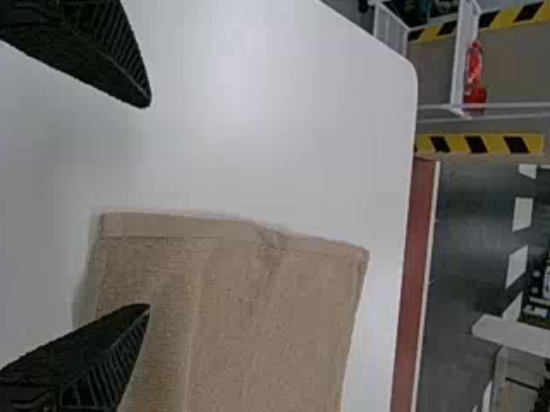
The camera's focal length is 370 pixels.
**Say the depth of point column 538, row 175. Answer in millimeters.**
That's 7172 mm.

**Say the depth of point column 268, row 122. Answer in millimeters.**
That's 325 mm.

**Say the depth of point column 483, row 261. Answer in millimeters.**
That's 4400 mm.

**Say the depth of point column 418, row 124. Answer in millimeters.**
That's 2080 mm.

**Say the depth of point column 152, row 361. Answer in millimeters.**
That's 257 mm.

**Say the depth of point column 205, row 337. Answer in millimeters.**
That's 295 mm.

